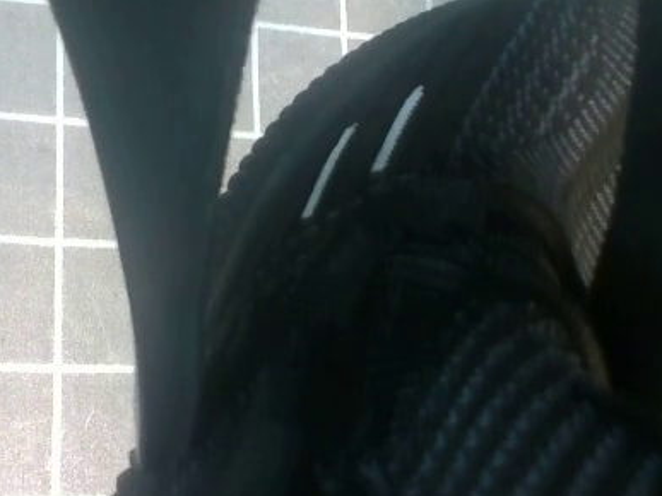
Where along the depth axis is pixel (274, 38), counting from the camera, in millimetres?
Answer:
~438 mm.
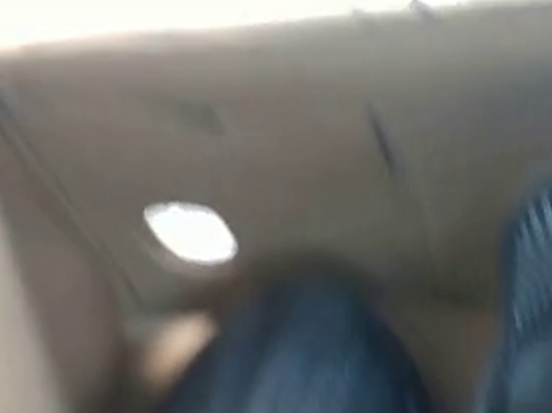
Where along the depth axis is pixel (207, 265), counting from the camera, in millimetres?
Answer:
~367 mm.
